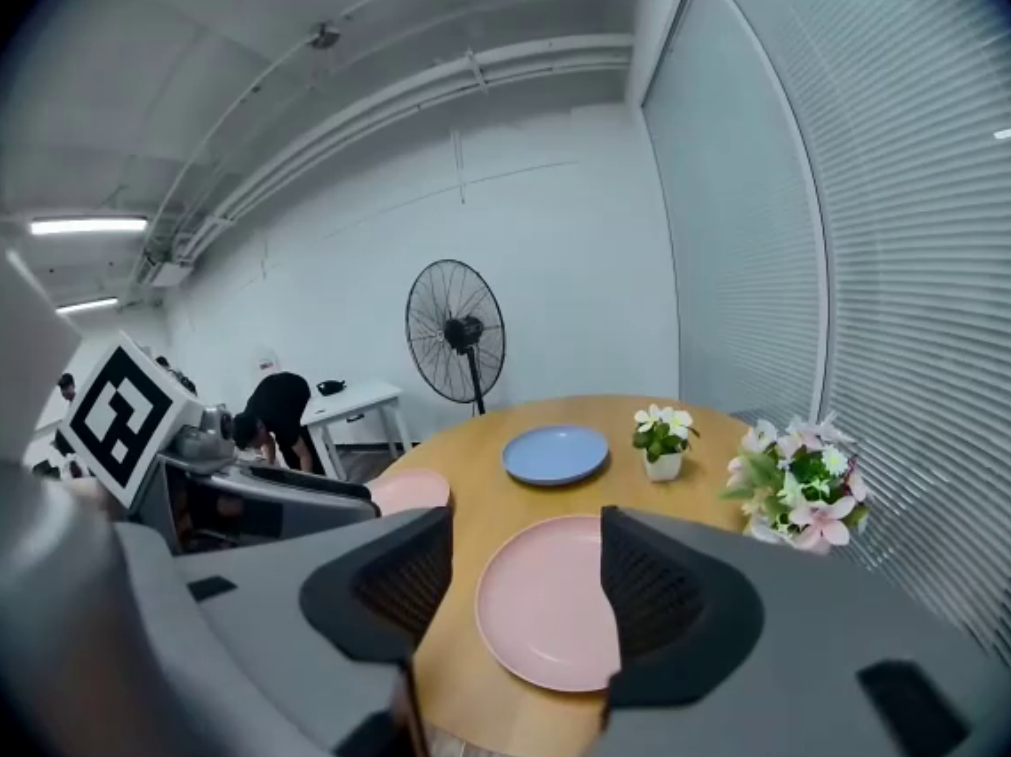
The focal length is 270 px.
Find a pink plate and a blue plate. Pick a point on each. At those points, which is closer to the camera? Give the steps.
Pink plate: at (546, 624), depth ≈ 25.5 cm
Blue plate: at (546, 455), depth ≈ 63.6 cm
Depths: 25.5 < 63.6
Closer: pink plate
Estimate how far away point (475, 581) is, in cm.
33.4
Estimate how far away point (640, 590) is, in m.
0.065
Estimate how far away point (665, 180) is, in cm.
129.2
